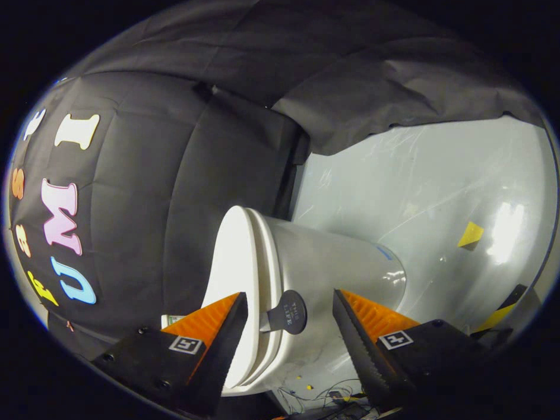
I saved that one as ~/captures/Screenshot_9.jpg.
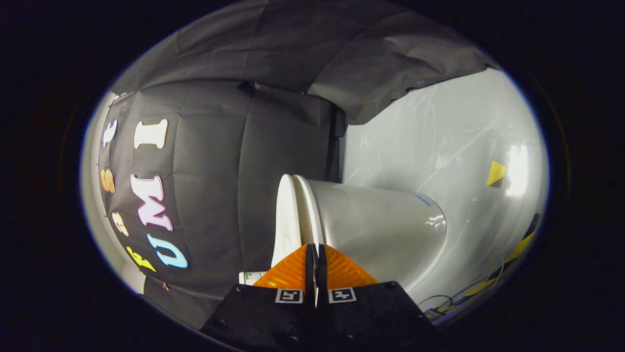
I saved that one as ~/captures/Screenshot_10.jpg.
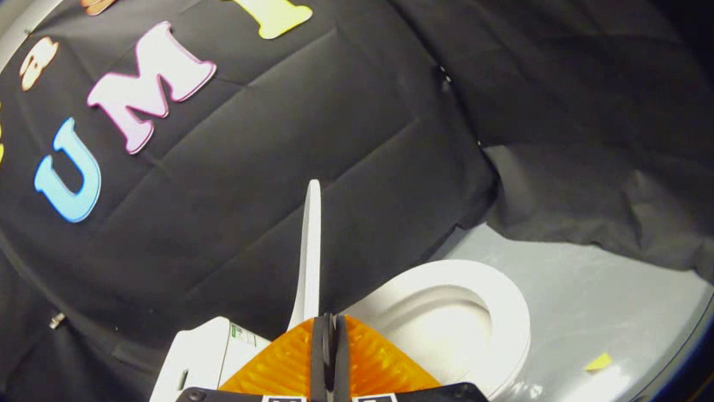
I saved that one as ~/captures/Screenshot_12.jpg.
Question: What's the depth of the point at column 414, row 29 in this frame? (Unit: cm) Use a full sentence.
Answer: The point at column 414, row 29 lies at roughly 67.9 centimetres from the camera.

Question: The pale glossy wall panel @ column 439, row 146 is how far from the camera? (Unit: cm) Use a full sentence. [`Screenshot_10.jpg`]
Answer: Seen from the camera, the pale glossy wall panel @ column 439, row 146 lies at a depth of 27.7 centimetres.

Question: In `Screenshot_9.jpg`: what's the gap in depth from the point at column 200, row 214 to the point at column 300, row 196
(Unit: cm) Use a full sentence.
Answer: Taking the point at column 200, row 214 as the reference, the point at column 300, row 196 is farther away by 11.9 centimetres.

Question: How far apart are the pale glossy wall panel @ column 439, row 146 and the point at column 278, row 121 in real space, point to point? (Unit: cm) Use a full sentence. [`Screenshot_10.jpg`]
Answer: The point at column 278, row 121 lies at a distance from the pale glossy wall panel @ column 439, row 146 of about 61.1 centimetres.

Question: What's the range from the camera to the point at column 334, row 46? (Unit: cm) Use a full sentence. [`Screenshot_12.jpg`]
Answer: The range from the camera to the point at column 334, row 46 is 63.3 centimetres.

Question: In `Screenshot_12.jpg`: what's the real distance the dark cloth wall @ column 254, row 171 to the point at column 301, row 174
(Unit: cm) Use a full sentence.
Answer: The direct distance between the dark cloth wall @ column 254, row 171 and the point at column 301, row 174 works out to 12.1 centimetres.

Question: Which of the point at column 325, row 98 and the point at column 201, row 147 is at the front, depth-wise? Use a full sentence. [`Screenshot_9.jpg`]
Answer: Of the point at column 325, row 98 and the point at column 201, row 147, the one in front from the camera's view is the point at column 325, row 98.

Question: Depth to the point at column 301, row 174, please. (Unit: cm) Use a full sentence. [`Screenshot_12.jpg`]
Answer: The estimated depth of the point at column 301, row 174 from the camera is 70.0 centimetres.

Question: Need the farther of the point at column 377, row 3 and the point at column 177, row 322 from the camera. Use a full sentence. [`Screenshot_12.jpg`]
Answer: Comparing how far the point at column 377, row 3 and the point at column 177, row 322 are from the camera, the farther is the point at column 177, row 322.

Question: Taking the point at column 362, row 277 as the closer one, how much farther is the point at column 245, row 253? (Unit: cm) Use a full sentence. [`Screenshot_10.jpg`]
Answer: Relative to the camera, the point at column 245, row 253 is deeper than the point at column 362, row 277 by 65.6 centimetres.

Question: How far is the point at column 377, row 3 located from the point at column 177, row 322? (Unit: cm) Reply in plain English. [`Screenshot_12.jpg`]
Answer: Straight-line distance, the point at column 377, row 3 to the point at column 177, row 322: 131.6 centimetres.

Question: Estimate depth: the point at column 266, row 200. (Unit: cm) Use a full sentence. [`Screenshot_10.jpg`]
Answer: The point at column 266, row 200 has a depth from the camera of 70.3 centimetres.

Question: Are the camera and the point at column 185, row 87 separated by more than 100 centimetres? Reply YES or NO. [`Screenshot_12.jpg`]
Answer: NO

